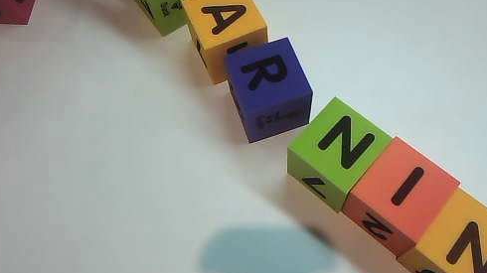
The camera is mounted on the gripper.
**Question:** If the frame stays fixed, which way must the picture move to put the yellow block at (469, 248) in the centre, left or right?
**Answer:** Left

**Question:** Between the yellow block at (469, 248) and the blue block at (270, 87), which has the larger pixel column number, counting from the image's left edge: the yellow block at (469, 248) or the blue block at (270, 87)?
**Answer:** The yellow block

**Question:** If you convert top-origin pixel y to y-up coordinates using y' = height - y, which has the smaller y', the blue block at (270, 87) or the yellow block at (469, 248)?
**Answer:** The yellow block

